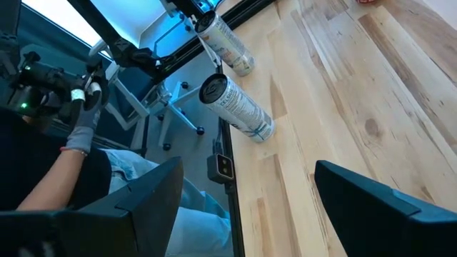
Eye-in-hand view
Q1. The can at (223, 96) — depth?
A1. 34.4 cm.

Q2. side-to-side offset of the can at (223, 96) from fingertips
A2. Left by 2.5 cm.

